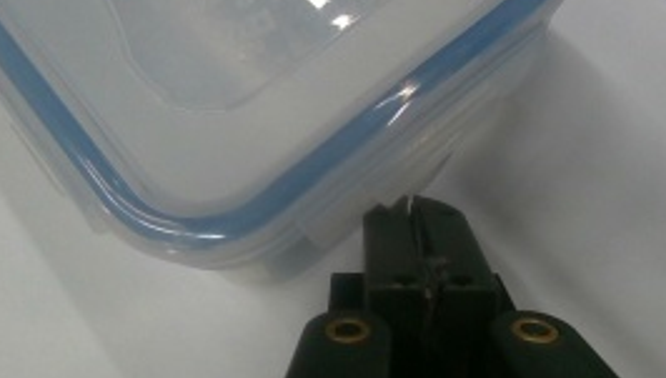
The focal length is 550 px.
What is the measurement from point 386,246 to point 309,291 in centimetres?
3.8

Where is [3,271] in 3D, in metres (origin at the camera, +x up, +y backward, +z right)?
(-0.019, -0.128, -0.077)

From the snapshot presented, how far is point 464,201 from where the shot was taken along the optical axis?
0.414 ft

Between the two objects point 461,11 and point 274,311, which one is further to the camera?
point 461,11

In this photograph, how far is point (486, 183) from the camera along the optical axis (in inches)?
5.02

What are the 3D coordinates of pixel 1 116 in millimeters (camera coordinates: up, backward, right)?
(19, -146, -86)

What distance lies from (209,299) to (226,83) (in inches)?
2.20

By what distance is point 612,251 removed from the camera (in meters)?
0.12

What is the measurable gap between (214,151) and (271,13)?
1.70 inches

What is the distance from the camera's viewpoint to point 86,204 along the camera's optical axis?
0.13 m

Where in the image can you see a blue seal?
(476,43)

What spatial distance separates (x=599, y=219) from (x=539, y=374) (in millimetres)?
73

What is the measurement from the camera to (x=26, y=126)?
125mm

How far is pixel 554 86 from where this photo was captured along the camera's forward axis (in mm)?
136

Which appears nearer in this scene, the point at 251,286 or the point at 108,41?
the point at 251,286

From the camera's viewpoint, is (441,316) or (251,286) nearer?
(441,316)

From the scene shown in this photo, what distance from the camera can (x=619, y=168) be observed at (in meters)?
0.13

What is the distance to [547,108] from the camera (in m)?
0.13
